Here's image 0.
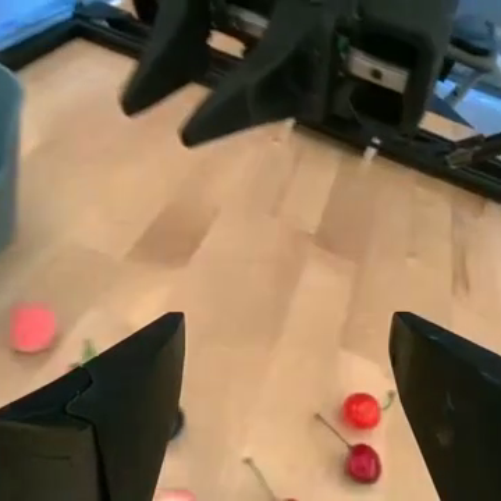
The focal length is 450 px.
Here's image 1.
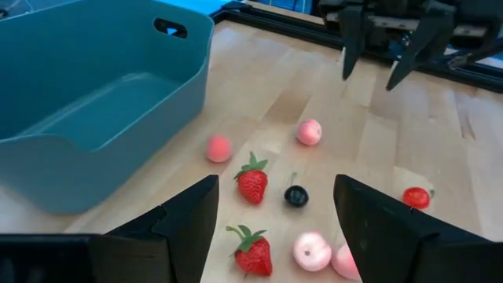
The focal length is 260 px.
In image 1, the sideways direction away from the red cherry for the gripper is left.
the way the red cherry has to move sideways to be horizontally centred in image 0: left.
